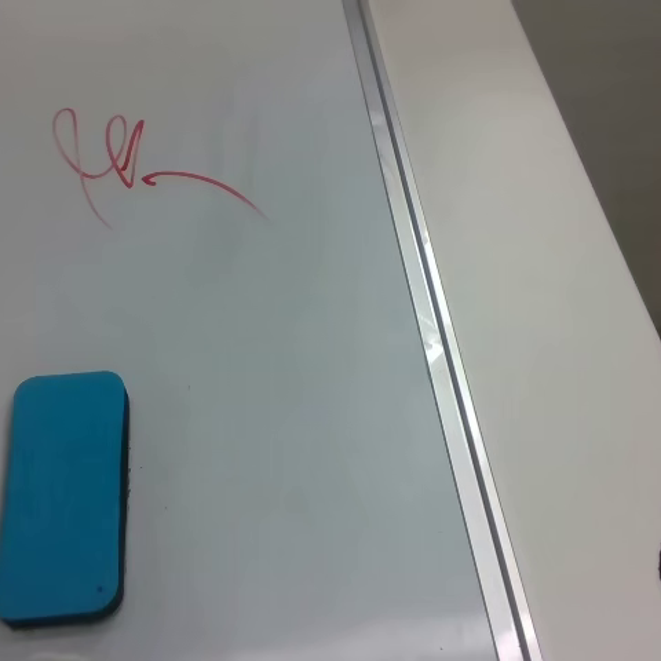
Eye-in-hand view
Q: To push the notes off the farther of the photo's left and right edges, which side of it do I poke, right or left?
A: Left
Q: If an object at the centre and the notes were listed from right to left, would the notes be listed after or before the centre object?
A: After
Q: Of two statements, 'the eraser is left of the centre' and 'the eraser is right of the centre', which is true, the second or the first?
A: The first
